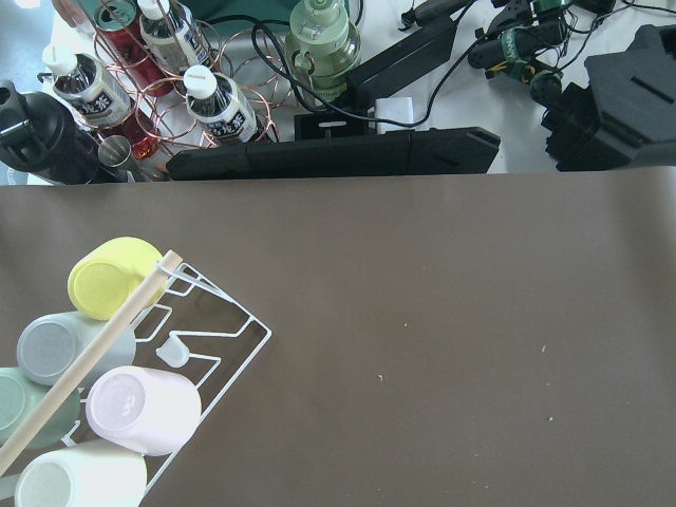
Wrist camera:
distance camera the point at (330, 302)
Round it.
55 centimeters

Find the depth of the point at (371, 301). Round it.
55 centimeters

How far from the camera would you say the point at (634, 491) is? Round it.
48 centimeters

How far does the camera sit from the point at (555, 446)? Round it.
50 centimeters

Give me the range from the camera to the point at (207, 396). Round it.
53 centimeters

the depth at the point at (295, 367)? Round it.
54 centimeters

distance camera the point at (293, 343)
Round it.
54 centimeters

